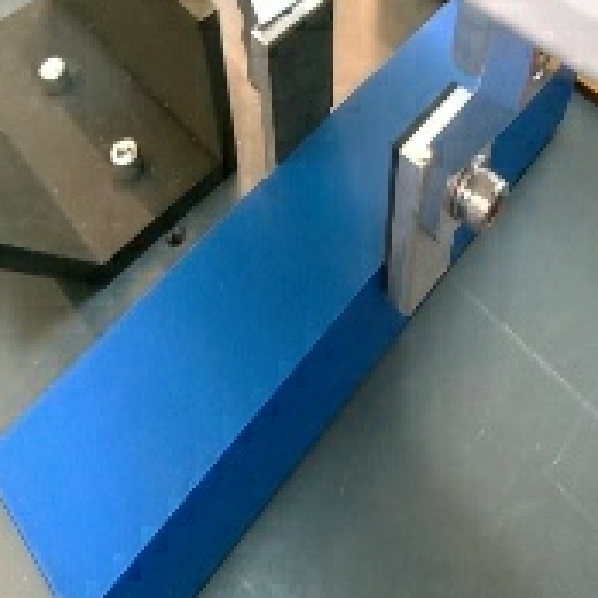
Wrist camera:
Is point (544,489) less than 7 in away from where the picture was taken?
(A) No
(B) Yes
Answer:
(B) Yes
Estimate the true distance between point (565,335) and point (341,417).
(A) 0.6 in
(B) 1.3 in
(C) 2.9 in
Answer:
(C) 2.9 in
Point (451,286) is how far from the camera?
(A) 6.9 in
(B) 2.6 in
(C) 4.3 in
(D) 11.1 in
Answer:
(A) 6.9 in
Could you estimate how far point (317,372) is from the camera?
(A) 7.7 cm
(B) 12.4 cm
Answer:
(B) 12.4 cm
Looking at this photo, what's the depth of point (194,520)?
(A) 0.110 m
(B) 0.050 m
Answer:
(A) 0.110 m
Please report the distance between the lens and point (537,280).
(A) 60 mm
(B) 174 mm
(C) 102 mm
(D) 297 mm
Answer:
(B) 174 mm
